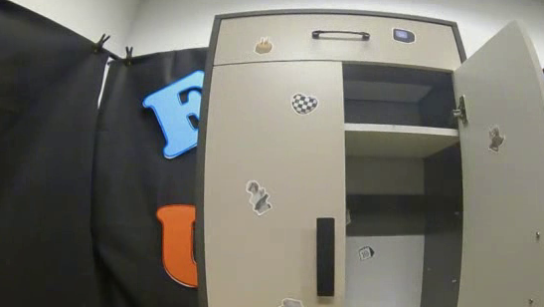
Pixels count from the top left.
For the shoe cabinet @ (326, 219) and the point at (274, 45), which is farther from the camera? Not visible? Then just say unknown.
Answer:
It would be the point at (274, 45).
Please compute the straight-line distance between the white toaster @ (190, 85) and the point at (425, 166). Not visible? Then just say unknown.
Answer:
unknown
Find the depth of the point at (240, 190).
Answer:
Roughly 54.4 cm from the viewpoint.
